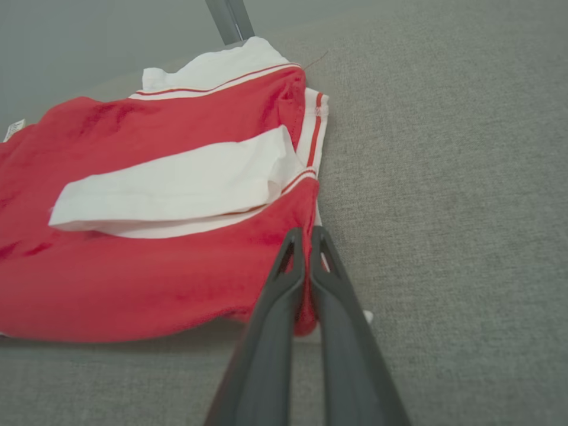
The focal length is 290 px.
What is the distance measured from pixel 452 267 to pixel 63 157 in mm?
272

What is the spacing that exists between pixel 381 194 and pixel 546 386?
9.4 cm

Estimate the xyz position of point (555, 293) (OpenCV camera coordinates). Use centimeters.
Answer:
(10.1, 3.0, 10.2)

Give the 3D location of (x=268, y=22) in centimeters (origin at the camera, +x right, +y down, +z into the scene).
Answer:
(-3.0, -37.6, 56.7)

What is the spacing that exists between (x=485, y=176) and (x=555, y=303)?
6.1cm

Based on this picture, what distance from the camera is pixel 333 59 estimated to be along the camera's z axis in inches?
9.17

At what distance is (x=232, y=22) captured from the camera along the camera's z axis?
0.573 m

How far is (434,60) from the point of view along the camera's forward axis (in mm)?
198

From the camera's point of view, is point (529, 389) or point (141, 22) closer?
point (529, 389)

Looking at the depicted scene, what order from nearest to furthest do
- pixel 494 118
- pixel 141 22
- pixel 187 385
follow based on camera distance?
pixel 187 385 < pixel 494 118 < pixel 141 22

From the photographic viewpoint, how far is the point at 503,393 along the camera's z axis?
3.63 inches

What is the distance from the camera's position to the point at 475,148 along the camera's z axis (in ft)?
0.473

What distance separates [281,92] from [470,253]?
5.77 inches

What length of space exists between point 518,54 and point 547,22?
0.179 feet

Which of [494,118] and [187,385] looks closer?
[187,385]

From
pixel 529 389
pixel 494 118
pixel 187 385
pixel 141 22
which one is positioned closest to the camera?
pixel 529 389

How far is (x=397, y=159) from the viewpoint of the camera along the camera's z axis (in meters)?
0.153

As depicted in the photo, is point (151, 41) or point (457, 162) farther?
point (151, 41)

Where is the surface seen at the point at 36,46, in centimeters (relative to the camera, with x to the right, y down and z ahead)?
(-53.7, -36.1, 62.1)

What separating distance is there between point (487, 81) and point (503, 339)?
0.504ft

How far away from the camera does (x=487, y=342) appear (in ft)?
0.330

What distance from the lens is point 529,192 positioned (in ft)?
0.406

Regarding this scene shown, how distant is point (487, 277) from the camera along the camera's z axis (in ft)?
0.364
